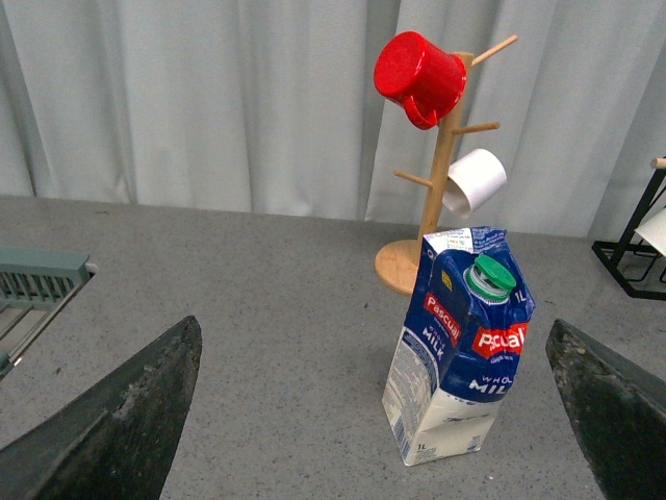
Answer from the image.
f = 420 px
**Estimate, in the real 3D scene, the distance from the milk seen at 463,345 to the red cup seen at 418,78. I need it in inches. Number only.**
10.2

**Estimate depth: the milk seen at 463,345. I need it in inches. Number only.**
10.7

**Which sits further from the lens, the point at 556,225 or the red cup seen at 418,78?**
point at 556,225

